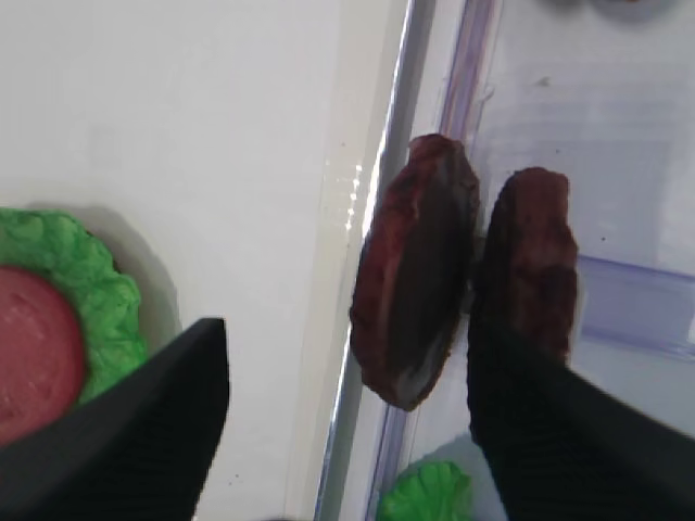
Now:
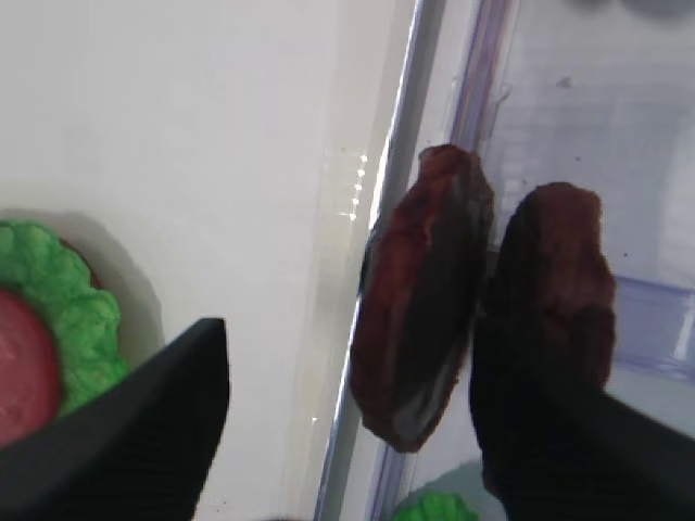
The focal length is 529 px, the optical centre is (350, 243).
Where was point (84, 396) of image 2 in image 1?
[107, 374]
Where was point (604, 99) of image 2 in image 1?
[580, 95]
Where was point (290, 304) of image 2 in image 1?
[296, 288]
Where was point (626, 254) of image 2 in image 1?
[604, 238]
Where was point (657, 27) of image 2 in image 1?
[627, 30]
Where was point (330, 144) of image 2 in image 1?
[331, 140]
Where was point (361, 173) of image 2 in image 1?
[358, 168]
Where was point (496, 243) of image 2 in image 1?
[483, 229]
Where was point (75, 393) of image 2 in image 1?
[99, 371]
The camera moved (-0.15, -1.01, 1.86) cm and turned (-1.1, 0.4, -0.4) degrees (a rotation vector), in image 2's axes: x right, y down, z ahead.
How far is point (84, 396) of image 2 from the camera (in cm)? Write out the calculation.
Match in image 1: (107, 374)
Lens distortion: small
Without the rotation = (107, 374) rotated by (1.1, -0.4, 0.4) degrees = (103, 362)
Parallax in y = 362 - 396 = -34 px
Pixels from centre = 362 - 243 = 119 px
Depth = (focal length * move down - pixels from centre * move ahead) / parallax = (529 * (-1.01) - 119 * 1.86) / (-34) = (-534.29 - 221.34) / (-34) = -755.63 / (-34) = 22.2 cm
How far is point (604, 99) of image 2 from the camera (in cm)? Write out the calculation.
Match in image 1: (580, 95)
Lens distortion: small
Without the rotation = (580, 95) rotated by (1.1, -0.4, 0.4) degrees = (578, 86)
Parallax in x = 578 - 604 = -26 px
Pixels from centre = 578 - 350 = 228 px
Depth = (focal length * move right - pixels from centre * move ahead) / parallax = (529 * (-0.15) - 228 * 1.86) / (-26) = (-79.35 - 424.08) / (-26) = -503.43 / (-26) = 19.4 cm
